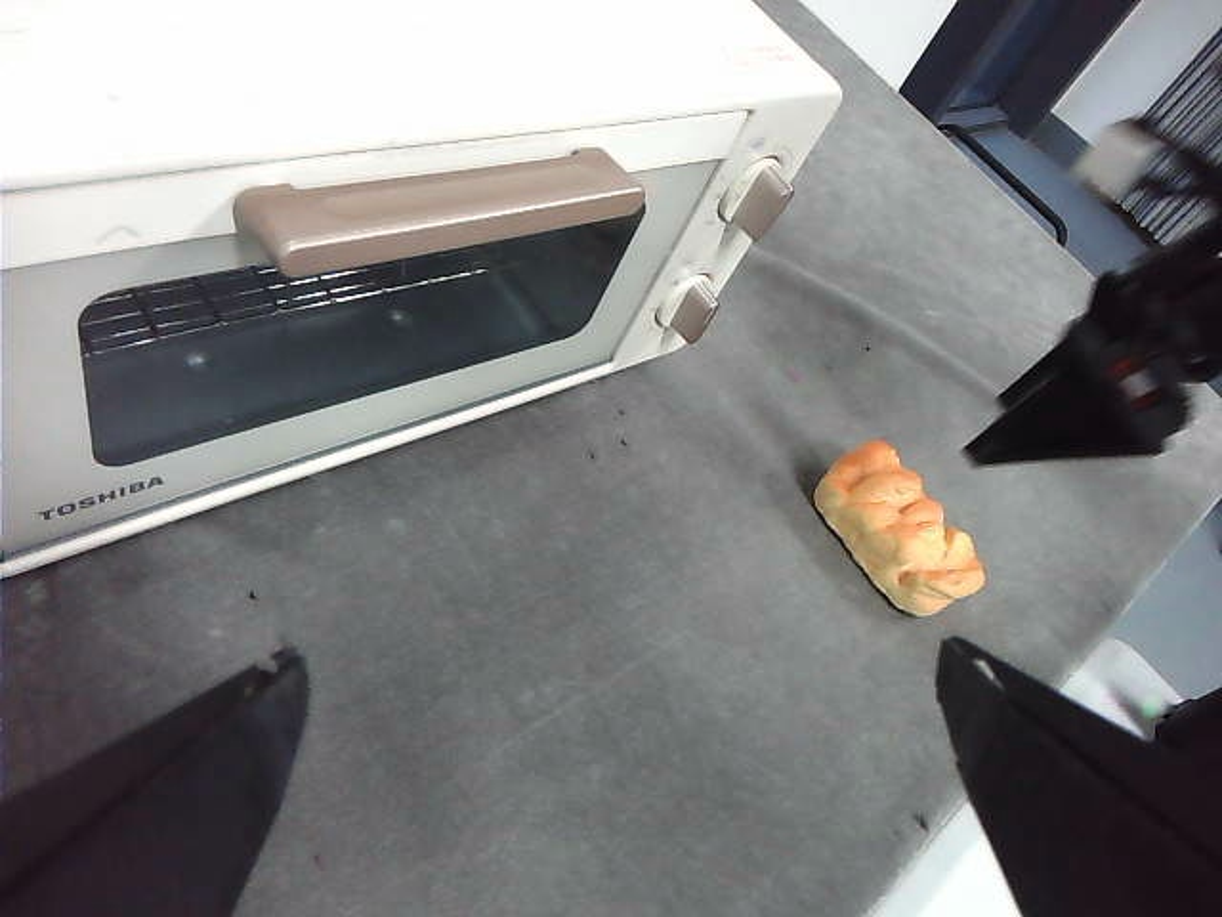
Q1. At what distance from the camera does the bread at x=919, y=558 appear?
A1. 48.7 cm

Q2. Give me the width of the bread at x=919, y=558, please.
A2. 5.9 cm

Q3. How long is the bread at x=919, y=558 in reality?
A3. 10.3 cm

